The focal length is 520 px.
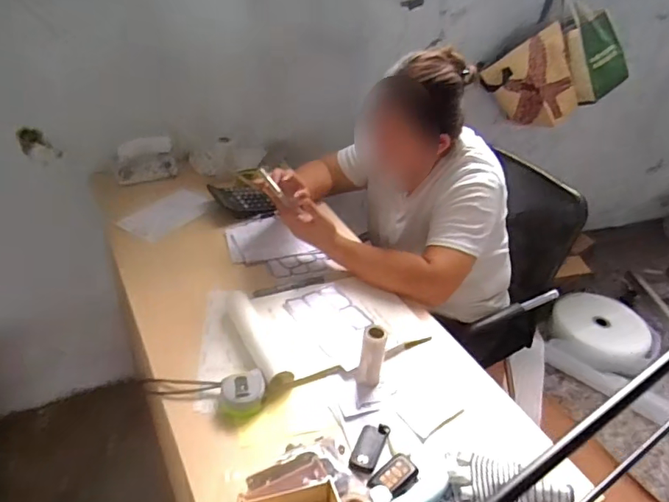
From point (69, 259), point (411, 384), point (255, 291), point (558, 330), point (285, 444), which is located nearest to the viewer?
point (285, 444)

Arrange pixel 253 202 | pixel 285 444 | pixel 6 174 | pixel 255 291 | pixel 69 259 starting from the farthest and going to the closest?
pixel 69 259, pixel 6 174, pixel 253 202, pixel 255 291, pixel 285 444

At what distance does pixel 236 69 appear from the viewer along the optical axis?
138.1 cm

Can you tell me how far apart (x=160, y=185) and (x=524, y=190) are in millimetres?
1561

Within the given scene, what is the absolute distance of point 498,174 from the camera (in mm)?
1100

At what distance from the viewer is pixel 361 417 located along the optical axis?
2.563ft

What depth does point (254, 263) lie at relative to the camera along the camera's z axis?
1.063m

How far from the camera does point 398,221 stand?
3.957 ft

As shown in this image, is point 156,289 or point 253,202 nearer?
point 156,289

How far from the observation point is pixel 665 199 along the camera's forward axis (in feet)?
8.093

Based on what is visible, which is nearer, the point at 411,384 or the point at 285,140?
the point at 411,384

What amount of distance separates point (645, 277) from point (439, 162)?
1.561 meters

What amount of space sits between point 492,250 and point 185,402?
2.641 feet

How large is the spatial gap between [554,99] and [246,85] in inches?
40.42

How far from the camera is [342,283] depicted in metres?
1.027

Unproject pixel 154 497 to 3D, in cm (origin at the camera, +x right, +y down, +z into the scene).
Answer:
(-47.4, 65.4, 140.5)

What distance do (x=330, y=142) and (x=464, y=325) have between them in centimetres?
65.5

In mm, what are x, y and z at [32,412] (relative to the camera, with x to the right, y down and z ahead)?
(-885, 474, 1574)

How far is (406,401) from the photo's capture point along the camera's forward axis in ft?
2.669

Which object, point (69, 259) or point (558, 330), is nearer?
point (69, 259)

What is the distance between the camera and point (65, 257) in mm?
1571

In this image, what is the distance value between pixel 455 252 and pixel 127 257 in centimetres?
64.9

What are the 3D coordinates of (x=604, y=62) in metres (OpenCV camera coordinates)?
(0.920, -0.642, 1.736)
